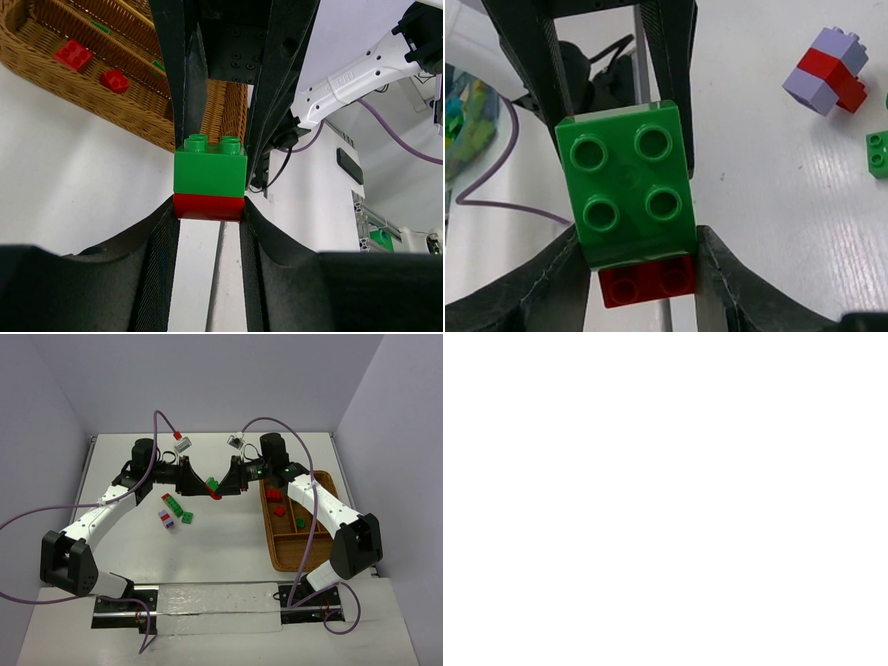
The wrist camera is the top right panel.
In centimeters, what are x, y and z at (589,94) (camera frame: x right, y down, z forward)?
(-9.2, -8.5, 54.3)

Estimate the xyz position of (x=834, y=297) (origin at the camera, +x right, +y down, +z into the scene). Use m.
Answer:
(0.130, 0.102, 0.352)

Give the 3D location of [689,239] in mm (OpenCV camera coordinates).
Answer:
(6, 21, 130)

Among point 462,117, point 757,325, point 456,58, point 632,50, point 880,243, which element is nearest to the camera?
point 757,325

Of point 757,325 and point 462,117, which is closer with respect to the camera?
point 757,325

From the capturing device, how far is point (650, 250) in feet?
0.427

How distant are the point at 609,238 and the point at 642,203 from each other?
1.4 cm

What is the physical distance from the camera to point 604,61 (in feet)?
2.179

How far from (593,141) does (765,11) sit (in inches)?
17.05

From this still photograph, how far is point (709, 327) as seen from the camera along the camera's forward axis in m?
0.096

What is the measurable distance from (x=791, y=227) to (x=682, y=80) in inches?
10.97

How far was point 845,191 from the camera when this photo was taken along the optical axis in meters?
0.373

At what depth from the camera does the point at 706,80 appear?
52.5 cm

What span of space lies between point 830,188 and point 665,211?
0.292m

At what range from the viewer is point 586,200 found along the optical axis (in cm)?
12.3

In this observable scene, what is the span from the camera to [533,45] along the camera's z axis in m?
0.138

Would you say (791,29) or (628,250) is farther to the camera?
(791,29)

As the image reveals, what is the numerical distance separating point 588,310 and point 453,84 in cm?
62.3

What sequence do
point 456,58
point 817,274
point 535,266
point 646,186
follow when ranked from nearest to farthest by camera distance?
point 535,266, point 646,186, point 817,274, point 456,58

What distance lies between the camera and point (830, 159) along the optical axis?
0.392 metres

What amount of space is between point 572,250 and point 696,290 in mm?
44

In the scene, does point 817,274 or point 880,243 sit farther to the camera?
point 817,274

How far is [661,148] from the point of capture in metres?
0.122
